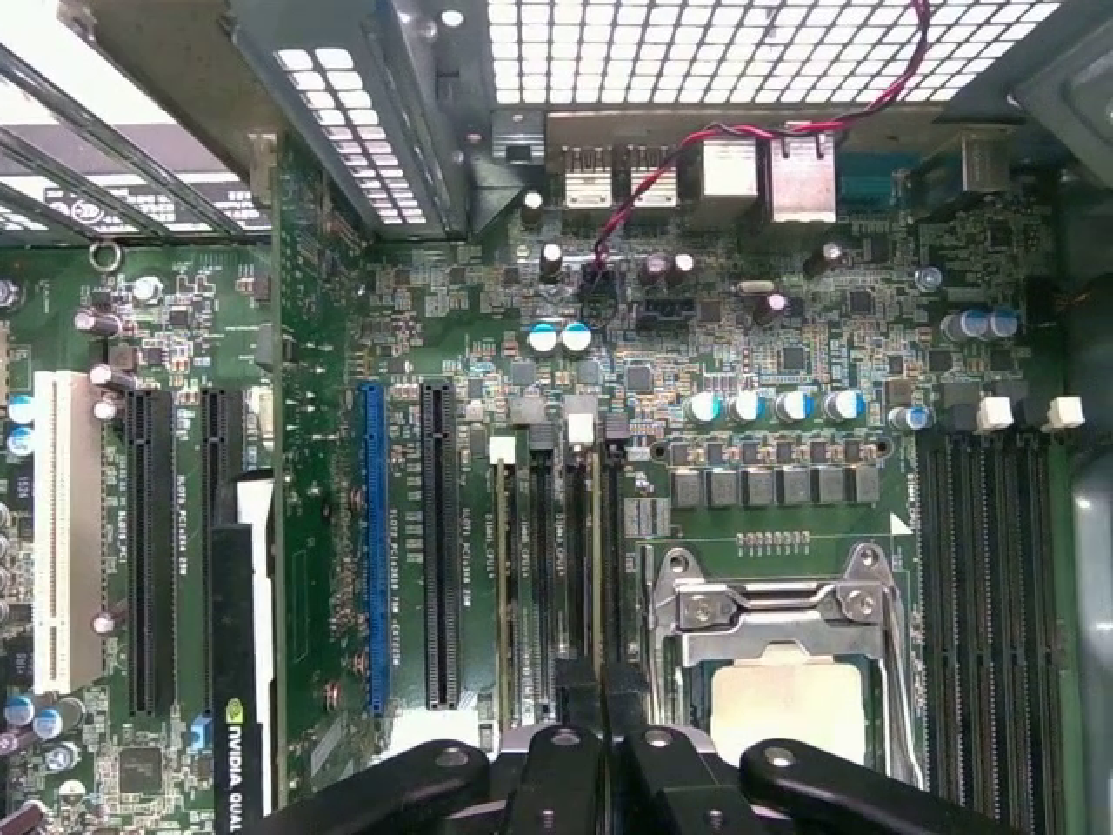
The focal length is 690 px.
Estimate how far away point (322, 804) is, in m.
0.087
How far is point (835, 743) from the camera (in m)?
0.191
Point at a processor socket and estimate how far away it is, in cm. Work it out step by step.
Location: (783, 670)
Edge pixels: (711, 705), (863, 703)
Span in pixels = √((863 − 711)² + (705 − 703)²) = 152 px
Real span ≈ 4.3 cm
Depth = focal length × real span / span in pixels = 690 × 4.3 / 152 = 19.5 cm
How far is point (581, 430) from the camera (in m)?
0.182
